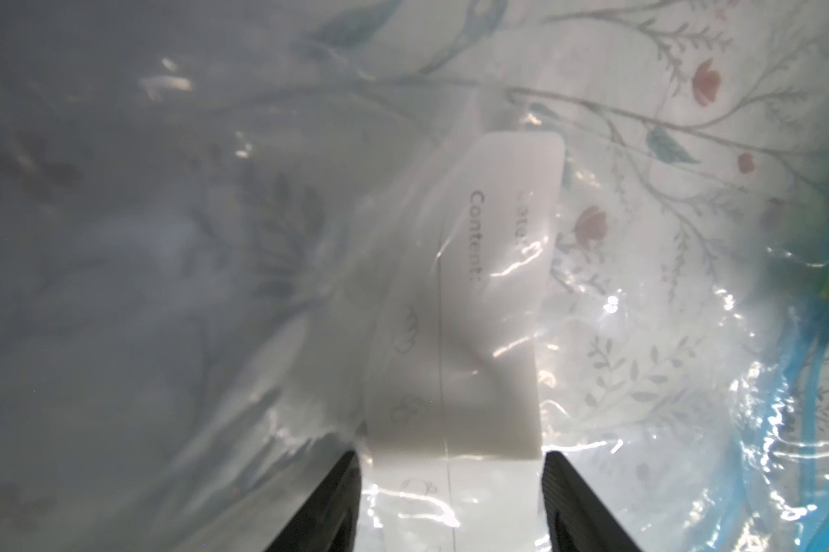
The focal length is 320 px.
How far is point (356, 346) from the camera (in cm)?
8.6
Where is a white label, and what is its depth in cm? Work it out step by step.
Pixel: (452, 403)
Endpoints: (374, 345), (534, 356)
Span in pixels = sqrt((534 - 374)^2 + (356 - 345)^2) = 160 px
Physical span: about 4.9 cm
Depth = focal length * physical span / span in pixels = 320 * 4.9 / 160 = 9.8 cm
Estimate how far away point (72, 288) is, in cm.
6.8
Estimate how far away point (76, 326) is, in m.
0.070
